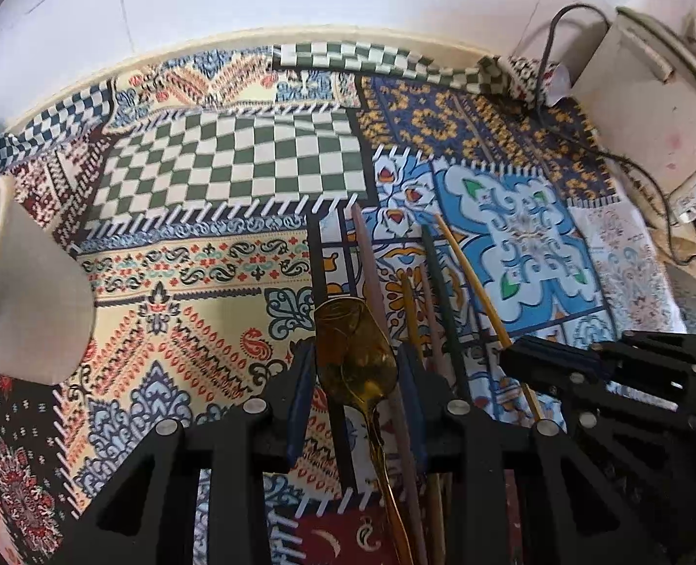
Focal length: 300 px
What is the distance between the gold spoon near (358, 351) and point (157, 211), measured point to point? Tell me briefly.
Around 15.2cm, point to point.
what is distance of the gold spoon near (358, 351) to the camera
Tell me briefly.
Estimated at 12.1cm.
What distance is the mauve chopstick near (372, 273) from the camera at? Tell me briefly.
About 16.2cm from the camera.
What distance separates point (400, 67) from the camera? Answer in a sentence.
That's 24.6cm.
